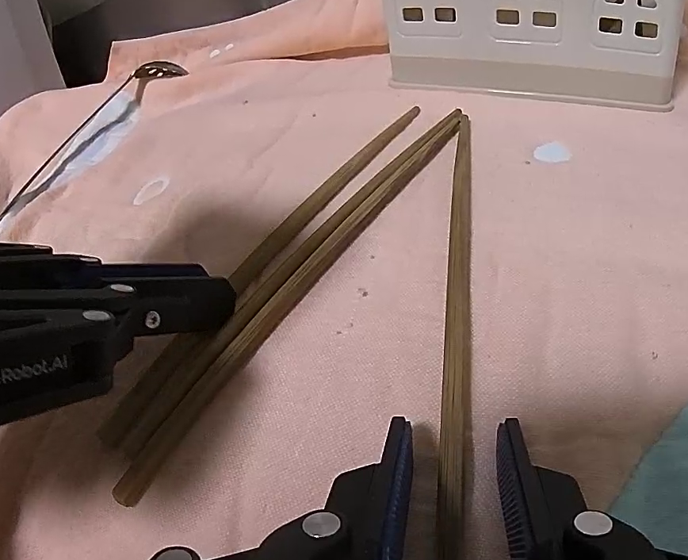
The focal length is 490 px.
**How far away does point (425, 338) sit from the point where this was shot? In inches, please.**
6.0 inches

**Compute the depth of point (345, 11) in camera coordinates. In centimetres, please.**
36.4 centimetres

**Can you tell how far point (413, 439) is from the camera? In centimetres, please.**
12.8 centimetres

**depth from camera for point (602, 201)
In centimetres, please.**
18.7 centimetres

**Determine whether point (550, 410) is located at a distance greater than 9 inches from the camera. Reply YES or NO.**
NO

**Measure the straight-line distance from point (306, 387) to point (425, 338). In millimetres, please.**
41 millimetres

